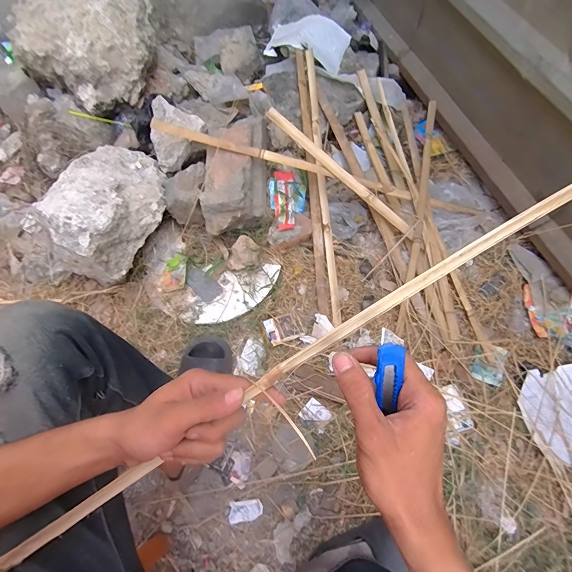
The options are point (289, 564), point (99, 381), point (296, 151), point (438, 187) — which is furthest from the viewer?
point (296, 151)

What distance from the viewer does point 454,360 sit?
765 mm

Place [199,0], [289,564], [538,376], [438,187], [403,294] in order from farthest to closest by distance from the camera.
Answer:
1. [199,0]
2. [438,187]
3. [538,376]
4. [289,564]
5. [403,294]

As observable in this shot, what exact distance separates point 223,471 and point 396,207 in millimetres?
796

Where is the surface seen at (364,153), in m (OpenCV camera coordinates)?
(0.243, -0.404, 1.027)

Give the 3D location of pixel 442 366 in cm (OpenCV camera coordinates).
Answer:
(36.8, 18.9, 77.0)

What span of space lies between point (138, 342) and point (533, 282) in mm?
996

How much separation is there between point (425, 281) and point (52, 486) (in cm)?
37.3

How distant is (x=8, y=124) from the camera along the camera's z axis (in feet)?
3.629

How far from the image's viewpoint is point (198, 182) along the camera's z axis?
0.900 m

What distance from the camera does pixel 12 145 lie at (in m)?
1.067

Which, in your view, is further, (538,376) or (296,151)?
(296,151)

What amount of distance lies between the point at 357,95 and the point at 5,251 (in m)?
1.120

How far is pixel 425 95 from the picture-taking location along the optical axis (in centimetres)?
103.4

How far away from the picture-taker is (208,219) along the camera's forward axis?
2.808 feet

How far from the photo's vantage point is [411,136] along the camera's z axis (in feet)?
3.293

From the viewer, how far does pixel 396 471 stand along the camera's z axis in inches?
8.93

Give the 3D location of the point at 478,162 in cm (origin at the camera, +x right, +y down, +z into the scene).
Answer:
(54.4, -34.7, 93.4)

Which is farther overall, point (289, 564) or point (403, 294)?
point (289, 564)

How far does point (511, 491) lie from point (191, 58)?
1.582m

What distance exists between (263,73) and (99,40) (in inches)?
19.66

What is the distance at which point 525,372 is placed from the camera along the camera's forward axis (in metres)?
0.745

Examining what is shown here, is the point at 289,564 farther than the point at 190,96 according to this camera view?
No
